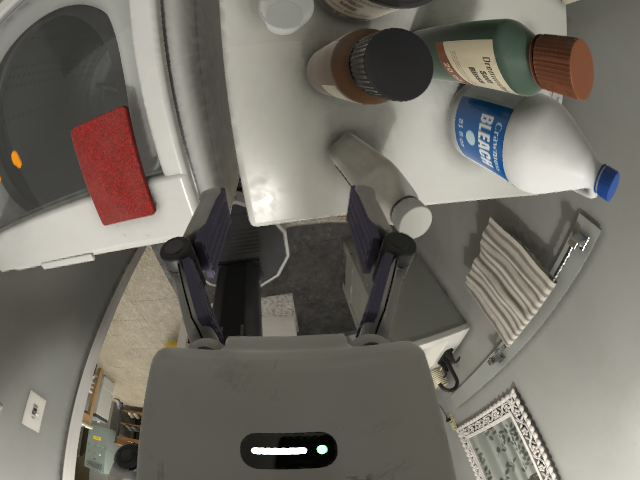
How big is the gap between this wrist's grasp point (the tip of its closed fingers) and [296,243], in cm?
144.4

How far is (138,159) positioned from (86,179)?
0.312ft

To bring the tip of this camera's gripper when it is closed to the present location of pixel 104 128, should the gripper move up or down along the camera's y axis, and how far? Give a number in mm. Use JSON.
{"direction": "up", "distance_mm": 121}

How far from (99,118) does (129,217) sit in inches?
5.57

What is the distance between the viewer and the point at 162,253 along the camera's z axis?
0.296 ft

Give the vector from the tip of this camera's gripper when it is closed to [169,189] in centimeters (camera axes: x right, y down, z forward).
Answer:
(-17.8, -5.1, 15.1)

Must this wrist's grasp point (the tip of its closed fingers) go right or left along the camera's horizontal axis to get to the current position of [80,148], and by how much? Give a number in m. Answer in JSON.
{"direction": "left", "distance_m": 0.293}

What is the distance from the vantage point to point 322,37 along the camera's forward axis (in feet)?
0.869

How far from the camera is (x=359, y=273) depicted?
137.4 cm

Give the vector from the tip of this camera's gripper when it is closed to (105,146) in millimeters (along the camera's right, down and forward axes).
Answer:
(-249, -102, 86)

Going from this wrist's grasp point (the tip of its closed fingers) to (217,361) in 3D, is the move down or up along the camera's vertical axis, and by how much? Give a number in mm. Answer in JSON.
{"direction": "down", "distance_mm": 42}

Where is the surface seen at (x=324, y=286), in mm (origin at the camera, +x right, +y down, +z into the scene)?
(33, 342, 1844)

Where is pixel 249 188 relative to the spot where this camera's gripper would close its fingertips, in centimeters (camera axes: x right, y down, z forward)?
(-9.2, -6.5, 24.2)

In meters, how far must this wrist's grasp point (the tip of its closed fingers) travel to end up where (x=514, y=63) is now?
0.242

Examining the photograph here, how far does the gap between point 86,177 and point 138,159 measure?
0.308 ft

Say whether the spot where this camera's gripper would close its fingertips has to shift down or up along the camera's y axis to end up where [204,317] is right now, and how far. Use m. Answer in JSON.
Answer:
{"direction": "down", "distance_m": 0.039}

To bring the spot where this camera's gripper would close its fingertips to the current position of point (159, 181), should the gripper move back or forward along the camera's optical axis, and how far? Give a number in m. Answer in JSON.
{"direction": "forward", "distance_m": 0.141}

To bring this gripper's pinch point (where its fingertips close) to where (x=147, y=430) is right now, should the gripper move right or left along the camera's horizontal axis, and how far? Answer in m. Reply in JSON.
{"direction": "left", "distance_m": 0.020}

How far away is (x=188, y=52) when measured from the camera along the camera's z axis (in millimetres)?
229

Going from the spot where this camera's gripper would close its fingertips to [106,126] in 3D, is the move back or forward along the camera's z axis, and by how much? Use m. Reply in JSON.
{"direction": "forward", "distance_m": 0.073}
